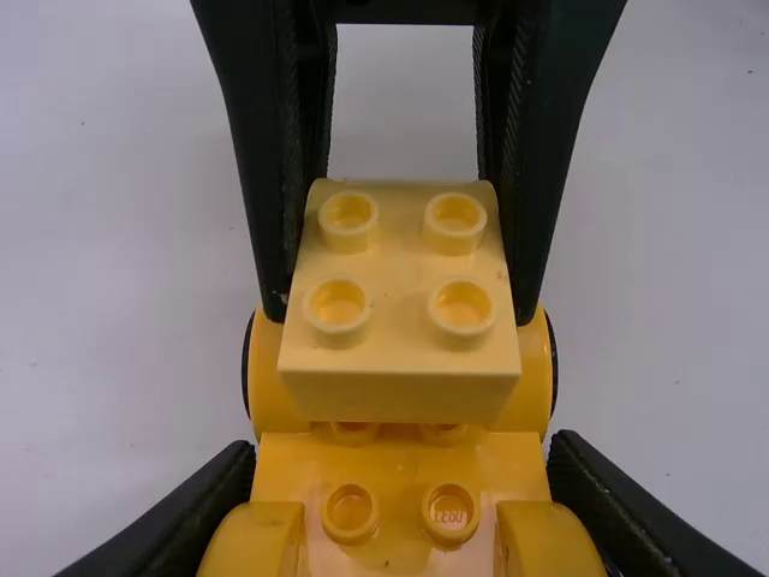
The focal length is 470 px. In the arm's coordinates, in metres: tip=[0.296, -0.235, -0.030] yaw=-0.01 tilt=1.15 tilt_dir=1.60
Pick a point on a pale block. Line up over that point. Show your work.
Pale block: pixel (400, 283)
Going straight down, the gripper lands at: (397, 463)
Offset right in the picture ≈ 0.003 m
Offset up in the picture ≈ 0.013 m
Picture right, in the arm's axes = (cos(yaw), sin(yaw)) = (cos(-0.01), sin(-0.01)) = (1.000, -0.010)
Picture up, in the arm's axes = (-sin(yaw), cos(yaw)) = (0.010, 1.000)
Move = offset right * picture right + offset up * picture up = 0.003 * (1.000, -0.010) + 0.013 * (0.010, 1.000) = (0.003, 0.013) m
New position = tip + move = (0.296, -0.235) + (0.003, 0.013) = (0.299, -0.222) m
Length of the move = sqrt(0.003^2 + 0.013^2) = 0.013 m
Lined up before the move (within 0.02 m)? 0.013 < 0.02, so yes
